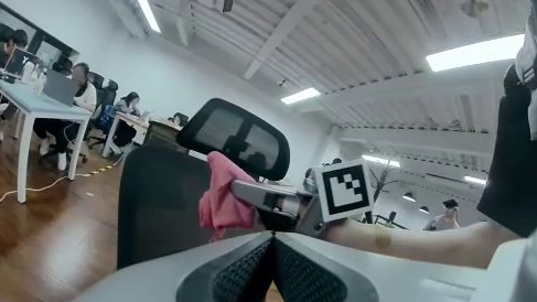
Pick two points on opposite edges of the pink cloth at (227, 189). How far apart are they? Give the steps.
True span ≈ 10.9 cm
Opposite edges: (227, 157), (227, 229)
Apparent span = 229 - 157 = 72 px
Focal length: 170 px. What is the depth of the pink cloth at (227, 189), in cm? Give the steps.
Depth = focal length × true span / apparent span = 170 × 10.9 / 72 = 25.7 cm
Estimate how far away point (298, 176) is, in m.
4.46
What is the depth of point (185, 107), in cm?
332.7
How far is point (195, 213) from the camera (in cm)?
36.8
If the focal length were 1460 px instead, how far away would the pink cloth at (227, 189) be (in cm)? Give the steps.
Depth = focal length × true span / apparent span = 1460 × 10.9 / 72 = 221.0 cm
